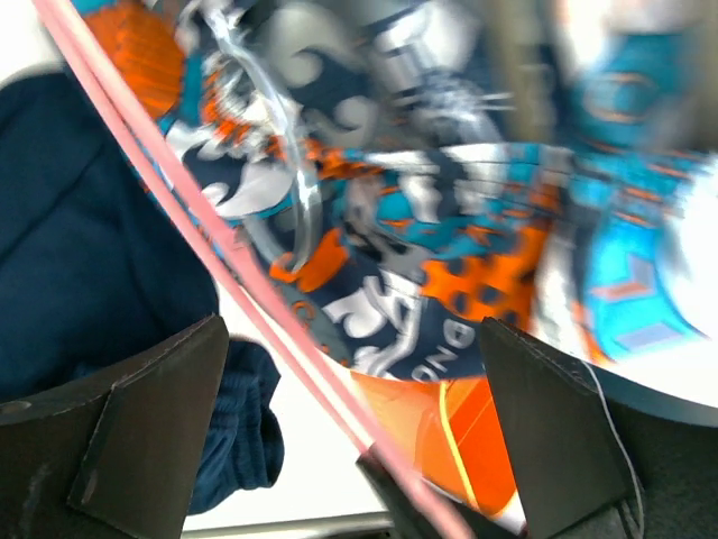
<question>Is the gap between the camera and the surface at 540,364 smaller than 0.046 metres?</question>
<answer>Nope</answer>
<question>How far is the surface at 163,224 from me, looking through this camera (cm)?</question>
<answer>39.9 centimetres</answer>
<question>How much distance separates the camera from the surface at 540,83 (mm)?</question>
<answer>170 millimetres</answer>
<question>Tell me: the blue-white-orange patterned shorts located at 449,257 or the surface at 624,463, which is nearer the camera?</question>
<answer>The surface at 624,463</answer>
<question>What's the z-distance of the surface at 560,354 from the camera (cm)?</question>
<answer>10.8 centimetres</answer>
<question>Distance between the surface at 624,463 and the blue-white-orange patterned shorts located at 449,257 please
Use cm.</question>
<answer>15.1 centimetres</answer>
